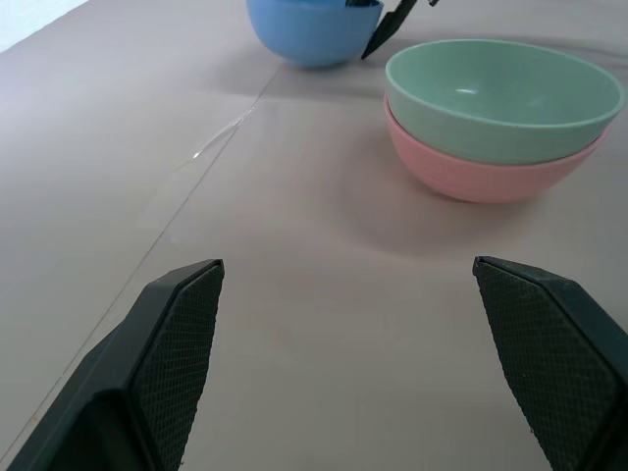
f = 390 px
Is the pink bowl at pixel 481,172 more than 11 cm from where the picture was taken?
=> yep
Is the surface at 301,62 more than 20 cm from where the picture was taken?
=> yep
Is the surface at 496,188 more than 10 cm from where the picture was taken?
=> yep
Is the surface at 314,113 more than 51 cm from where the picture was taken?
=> nope
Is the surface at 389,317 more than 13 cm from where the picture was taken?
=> yep
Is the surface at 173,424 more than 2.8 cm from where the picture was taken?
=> yep
